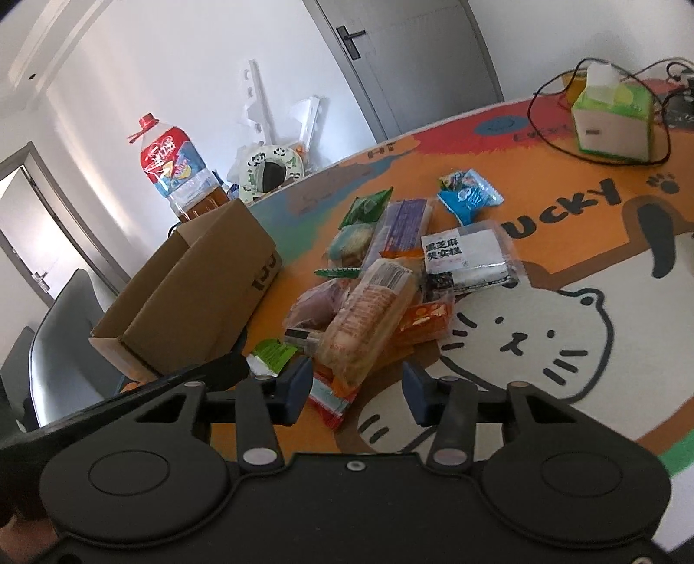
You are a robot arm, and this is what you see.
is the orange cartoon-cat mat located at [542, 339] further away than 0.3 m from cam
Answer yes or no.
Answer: No
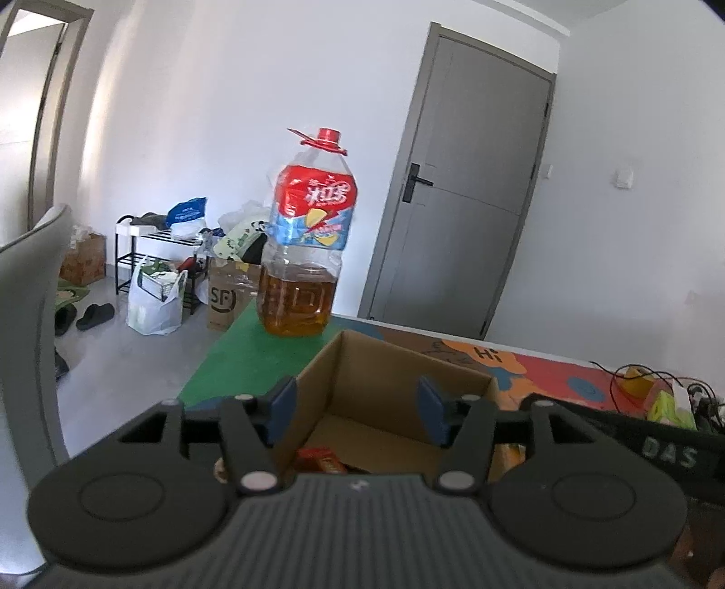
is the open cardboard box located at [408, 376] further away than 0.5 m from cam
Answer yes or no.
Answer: No
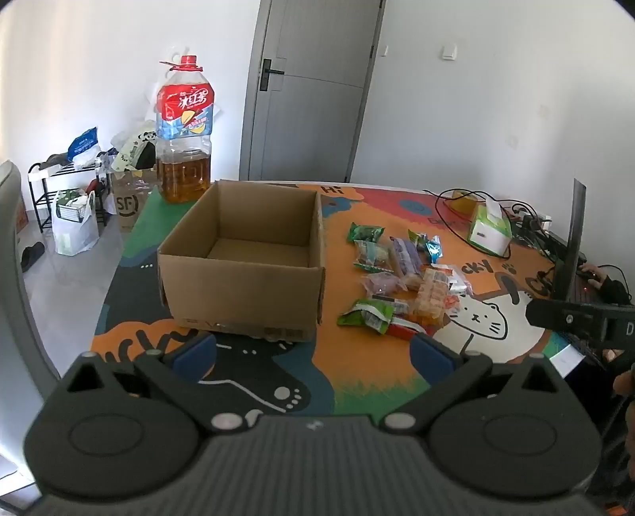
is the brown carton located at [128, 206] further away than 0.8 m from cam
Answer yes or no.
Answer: Yes
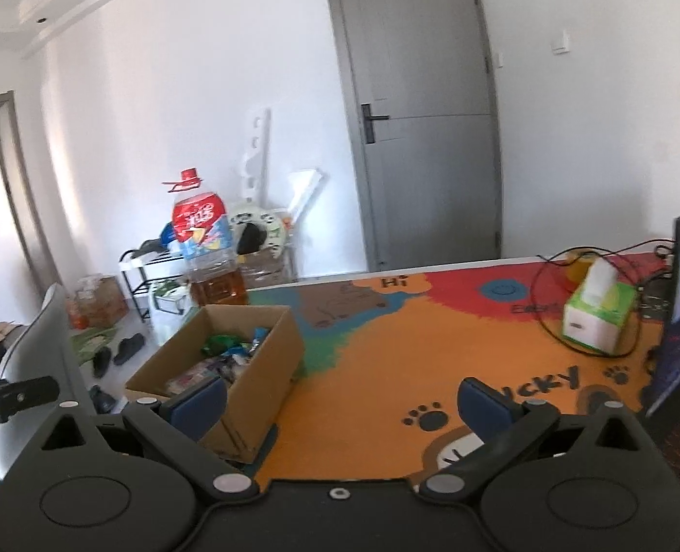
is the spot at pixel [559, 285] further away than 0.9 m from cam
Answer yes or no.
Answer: No
